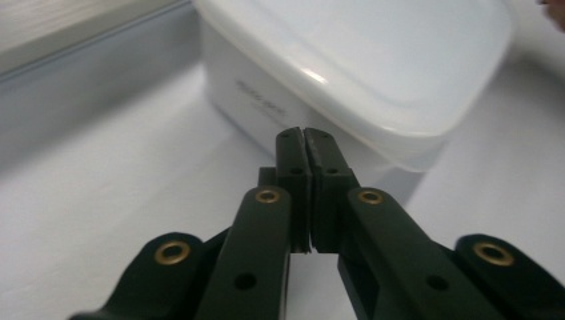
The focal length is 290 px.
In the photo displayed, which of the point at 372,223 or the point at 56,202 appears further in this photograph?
the point at 56,202

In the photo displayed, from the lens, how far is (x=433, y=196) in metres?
0.156

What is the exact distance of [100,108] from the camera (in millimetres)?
138

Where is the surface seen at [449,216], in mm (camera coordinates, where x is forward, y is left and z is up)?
(153, -89, -30)

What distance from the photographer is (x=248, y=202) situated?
0.075 meters

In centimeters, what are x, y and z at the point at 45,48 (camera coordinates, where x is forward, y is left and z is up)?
(13.4, 11.0, 5.2)

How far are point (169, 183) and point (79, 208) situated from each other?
1.40 inches

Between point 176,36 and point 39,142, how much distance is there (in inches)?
3.54

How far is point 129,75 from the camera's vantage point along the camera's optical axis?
0.493 ft

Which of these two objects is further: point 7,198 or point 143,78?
point 143,78

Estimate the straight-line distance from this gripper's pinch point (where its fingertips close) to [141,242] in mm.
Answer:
73

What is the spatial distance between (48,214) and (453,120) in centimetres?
15.2

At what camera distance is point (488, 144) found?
18.5 cm

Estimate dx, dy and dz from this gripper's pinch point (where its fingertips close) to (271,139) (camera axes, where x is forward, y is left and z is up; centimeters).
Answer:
(1.7, 1.5, 1.1)

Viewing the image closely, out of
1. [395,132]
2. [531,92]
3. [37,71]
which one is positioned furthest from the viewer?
[531,92]

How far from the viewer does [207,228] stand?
0.123 meters

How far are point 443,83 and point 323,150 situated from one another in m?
0.048

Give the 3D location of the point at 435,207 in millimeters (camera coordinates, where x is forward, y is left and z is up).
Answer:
(153, -81, -25)

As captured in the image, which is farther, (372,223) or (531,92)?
(531,92)

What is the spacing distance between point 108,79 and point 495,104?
0.248 m

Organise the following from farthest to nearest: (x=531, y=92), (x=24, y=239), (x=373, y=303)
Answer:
(x=531, y=92) → (x=24, y=239) → (x=373, y=303)

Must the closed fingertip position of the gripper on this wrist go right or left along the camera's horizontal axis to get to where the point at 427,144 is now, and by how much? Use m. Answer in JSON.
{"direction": "right", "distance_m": 0.035}

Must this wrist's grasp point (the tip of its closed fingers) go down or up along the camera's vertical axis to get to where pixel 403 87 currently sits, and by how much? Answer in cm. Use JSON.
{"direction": "up", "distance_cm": 2.5}

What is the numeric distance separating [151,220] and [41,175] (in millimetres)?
49

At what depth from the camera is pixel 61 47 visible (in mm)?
138

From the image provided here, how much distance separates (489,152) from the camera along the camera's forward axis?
182mm

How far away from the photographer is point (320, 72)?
89mm
